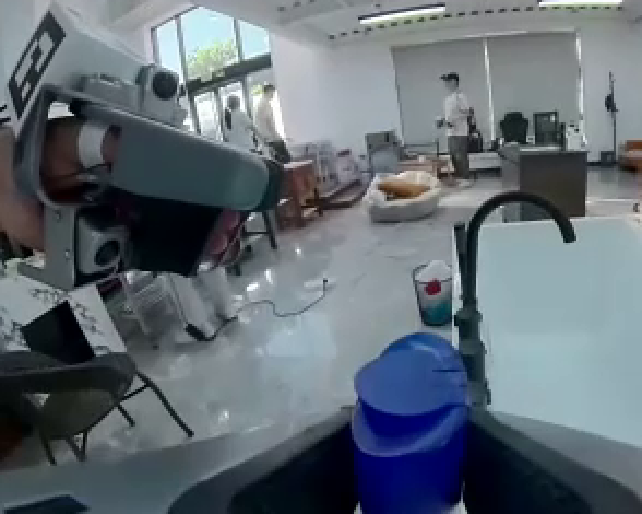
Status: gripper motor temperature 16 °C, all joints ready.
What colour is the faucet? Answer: The faucet is black.
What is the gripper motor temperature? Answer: The gripper motor temperature is 16 °C.
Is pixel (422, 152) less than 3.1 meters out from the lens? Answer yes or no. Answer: No.
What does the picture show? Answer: A bright room with a shiny floor, a blue object held in front of the camera, a curved faucet beside a white basin, and a few people in the background.
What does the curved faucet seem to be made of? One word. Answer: Metal
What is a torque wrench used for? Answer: A torque wrench is used to tighten bolts to a set torque.
